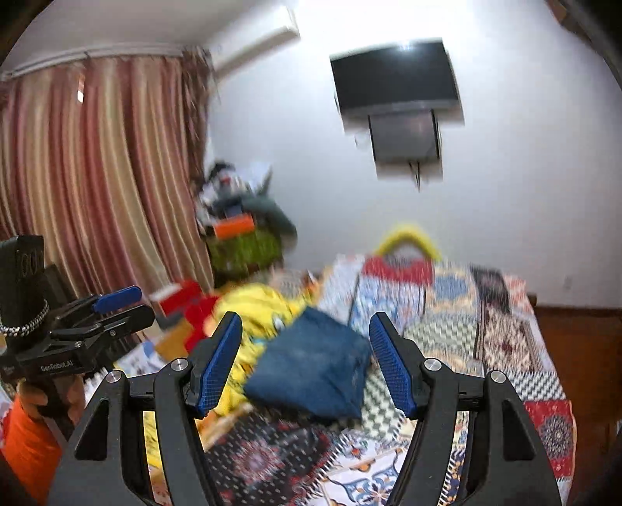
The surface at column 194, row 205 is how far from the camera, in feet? 5.9 ft.
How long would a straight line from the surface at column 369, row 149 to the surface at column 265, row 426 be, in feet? 4.9 ft.
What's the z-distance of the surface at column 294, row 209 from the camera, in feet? 6.1 ft.
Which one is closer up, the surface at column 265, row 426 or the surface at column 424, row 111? The surface at column 265, row 426.
